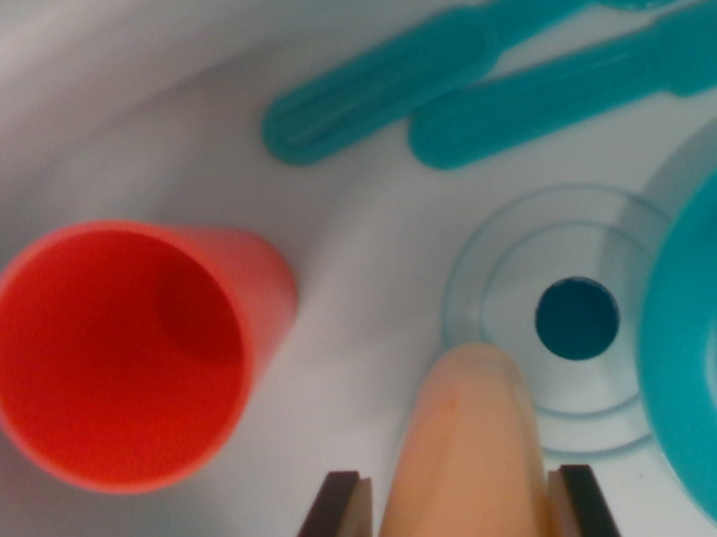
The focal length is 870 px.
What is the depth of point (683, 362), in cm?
17.5
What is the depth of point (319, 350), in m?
0.185
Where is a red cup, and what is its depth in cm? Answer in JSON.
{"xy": [140, 330], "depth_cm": 17.4}
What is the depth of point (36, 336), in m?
0.142
